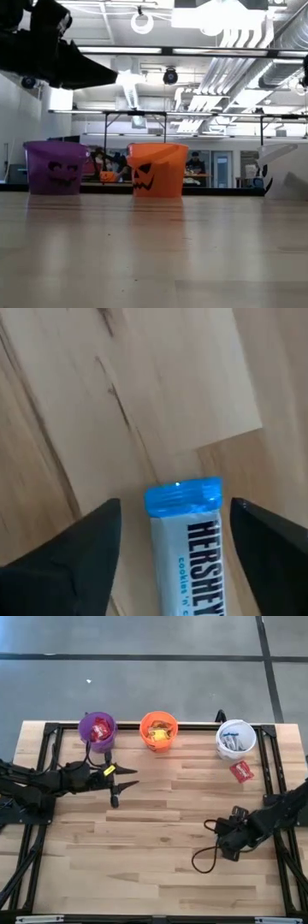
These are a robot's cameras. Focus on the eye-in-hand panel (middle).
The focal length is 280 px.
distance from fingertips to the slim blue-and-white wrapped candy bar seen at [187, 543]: 0.6 in
